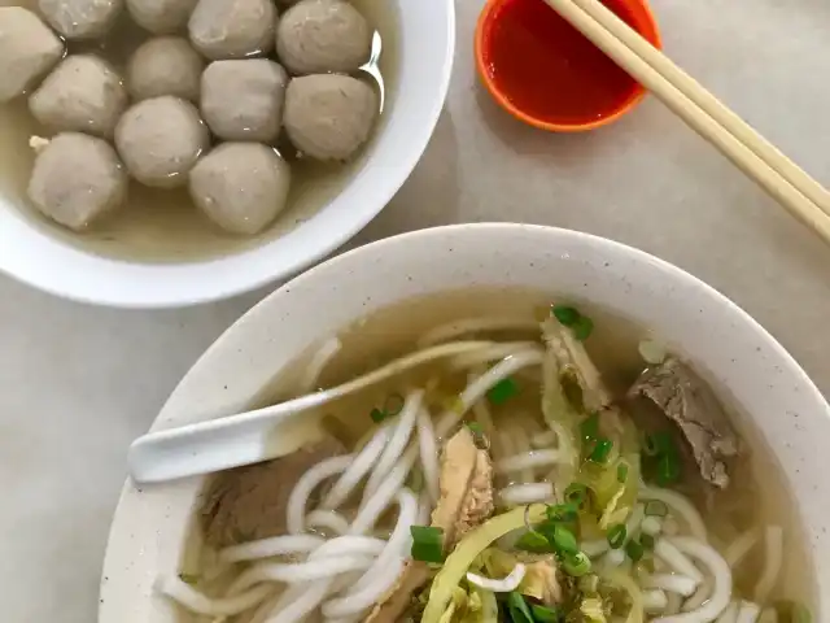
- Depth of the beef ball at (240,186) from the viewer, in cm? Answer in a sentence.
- It's roughly 41.6 centimetres from the lens.
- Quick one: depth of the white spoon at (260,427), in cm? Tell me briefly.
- About 41.3 centimetres.
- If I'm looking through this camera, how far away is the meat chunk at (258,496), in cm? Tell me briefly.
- Roughly 42.5 centimetres.
